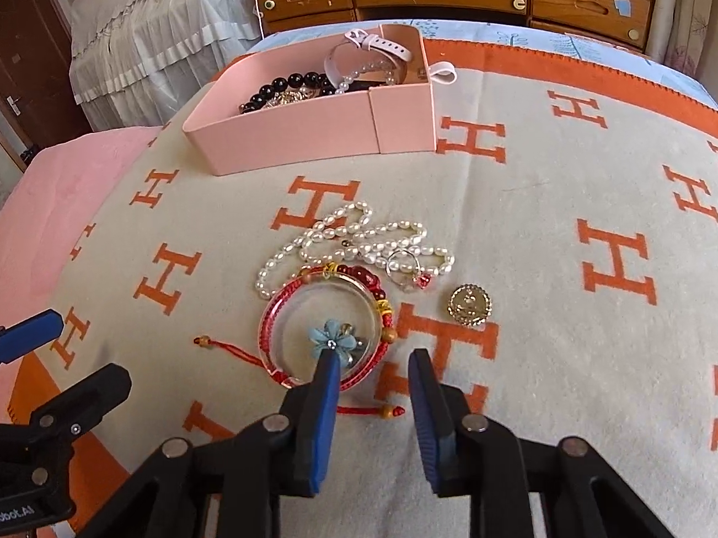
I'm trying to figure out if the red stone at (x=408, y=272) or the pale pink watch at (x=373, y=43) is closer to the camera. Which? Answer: the red stone
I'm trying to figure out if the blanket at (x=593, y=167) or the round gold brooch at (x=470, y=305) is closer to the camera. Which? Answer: the round gold brooch
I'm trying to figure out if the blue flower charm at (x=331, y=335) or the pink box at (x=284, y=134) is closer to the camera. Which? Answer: the blue flower charm
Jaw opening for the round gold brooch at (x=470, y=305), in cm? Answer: 2 cm
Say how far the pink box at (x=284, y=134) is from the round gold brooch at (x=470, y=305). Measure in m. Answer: 0.15 m
